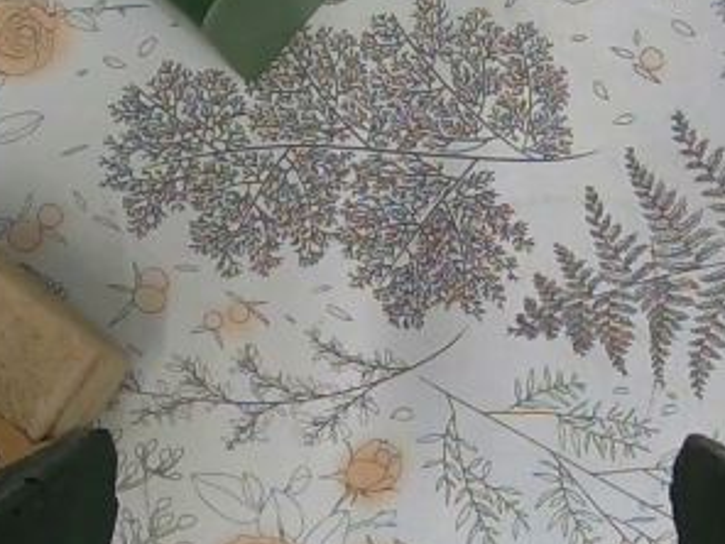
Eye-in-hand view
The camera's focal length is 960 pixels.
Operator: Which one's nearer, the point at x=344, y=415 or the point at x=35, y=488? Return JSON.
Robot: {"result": "point at x=35, y=488"}
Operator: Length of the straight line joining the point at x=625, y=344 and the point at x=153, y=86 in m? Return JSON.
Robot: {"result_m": 0.18}
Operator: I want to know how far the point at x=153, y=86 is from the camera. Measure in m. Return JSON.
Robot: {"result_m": 0.32}
